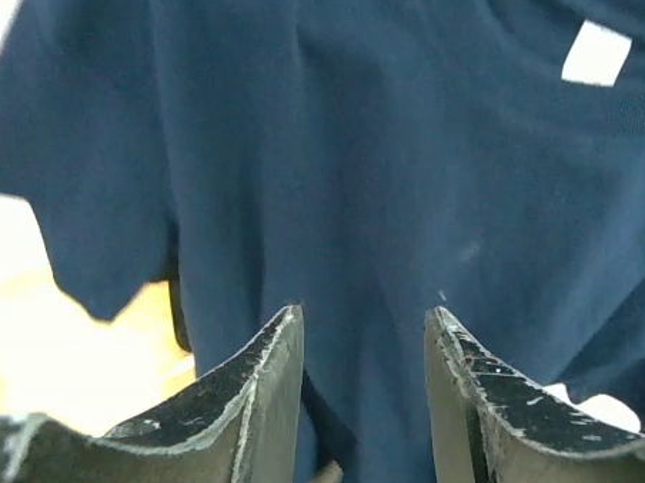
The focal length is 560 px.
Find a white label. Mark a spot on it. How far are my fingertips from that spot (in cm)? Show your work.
Where the fingertips would meet: at (366, 320), depth ≈ 14.9 cm
White label: at (597, 53), depth ≈ 23.5 cm
Ahead = object depth - fingertip depth = 23.5 - 14.9 = 8.6 cm
Right of the fingertips ≈ 9.9 cm
Down from the fingertips ≈ -10.2 cm
Total distance = √(ahead² + right² + down²) = √(8.6² + 9.9² + (-10.2)²) = 16.6 cm
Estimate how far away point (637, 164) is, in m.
0.247
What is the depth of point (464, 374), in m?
0.097
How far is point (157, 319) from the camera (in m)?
0.735
